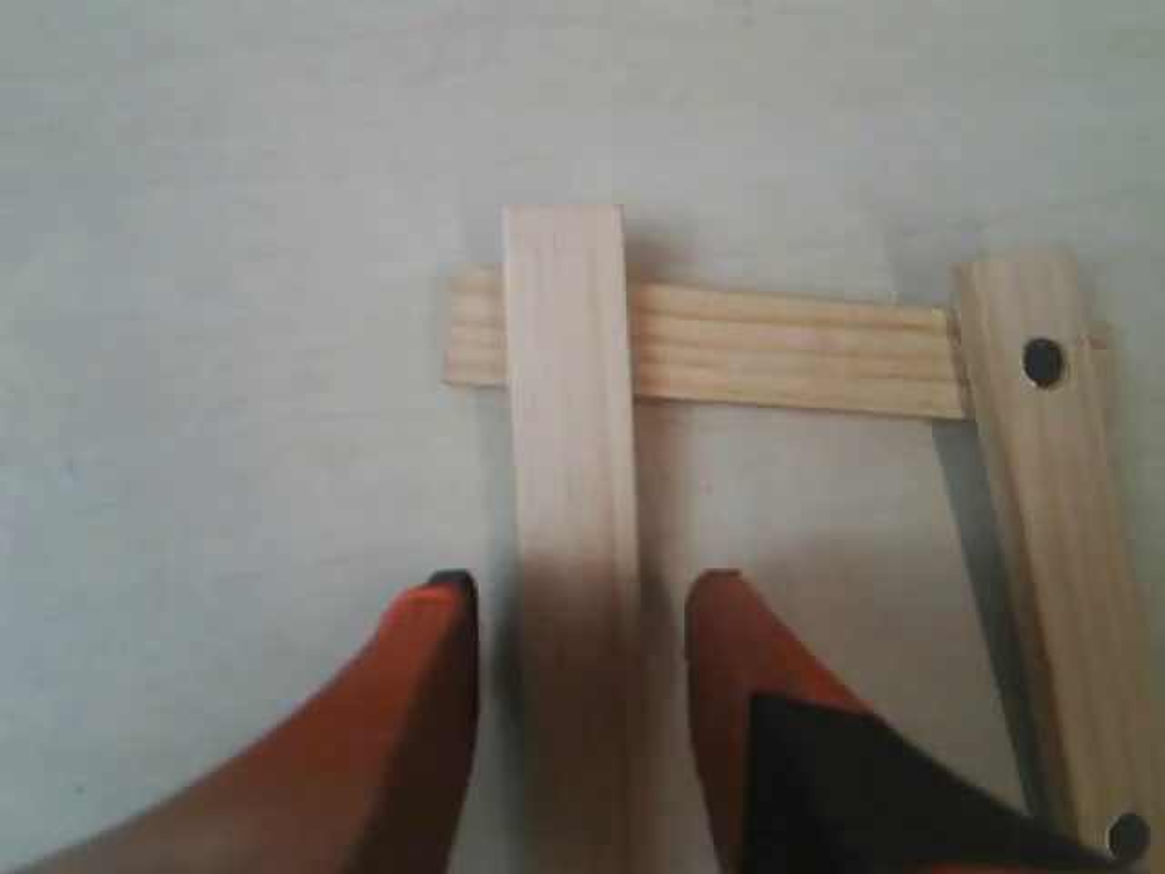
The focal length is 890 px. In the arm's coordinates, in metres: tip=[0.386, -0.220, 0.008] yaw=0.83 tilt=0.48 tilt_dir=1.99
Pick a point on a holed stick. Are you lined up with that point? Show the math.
Holed stick: at (1045, 530)
Going straight down, the gripper lands at: (583, 628)
Offset right in the picture ~ 0.073 m
Offset up in the picture ~ 0.014 m
Picture right, in the arm's axes = (cos(yaw), sin(yaw)) = (cos(0.83), sin(0.83)) = (0.675, 0.738)
Picture up, in the arm's axes = (-sin(yaw), cos(yaw)) = (-0.738, 0.675)
Move = offset right * picture right + offset up * picture up = 0.073 * (0.675, 0.738) + 0.014 * (-0.738, 0.675) = (0.039, 0.063) m
Target = tip + move = (0.386, -0.220) + (0.039, 0.063) = (0.425, -0.157) m
Distance to move = sqrt(0.039**2 + 0.063**2) = 0.074 m
Lined up (within 0.02 m)? 0.074 >= 0.02, so no
